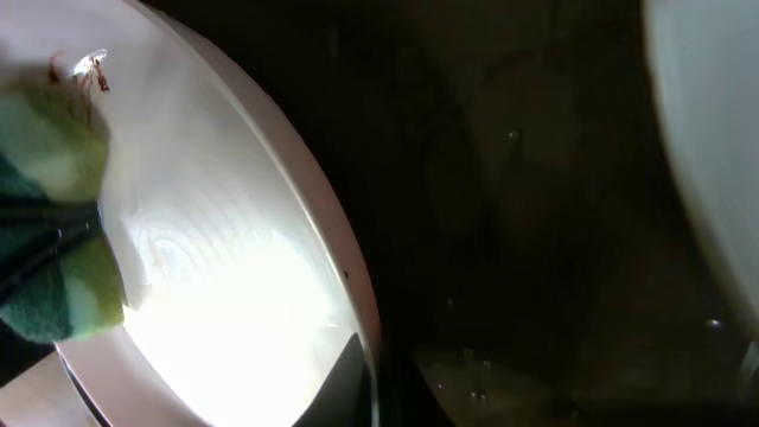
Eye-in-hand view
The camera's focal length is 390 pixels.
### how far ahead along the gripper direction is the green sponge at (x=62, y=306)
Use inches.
That'd be 2 in.

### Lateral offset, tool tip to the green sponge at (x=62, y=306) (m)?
Just about 0.12 m to the left.

